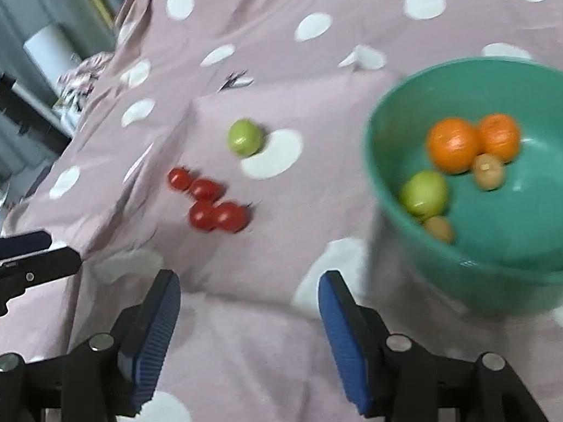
Prompt: If this photo were printed on thin paper and viewed through the back against a light, would the small dark red fruit at column 233, row 217 appear to the left or right of the small tan round fruit at column 487, row 168?
Response: right

Prompt: Sweeping the small dark red fruit at column 233, row 217 away from the small tan round fruit at column 487, row 168 means moving it which way in the image, right or left?
Response: left

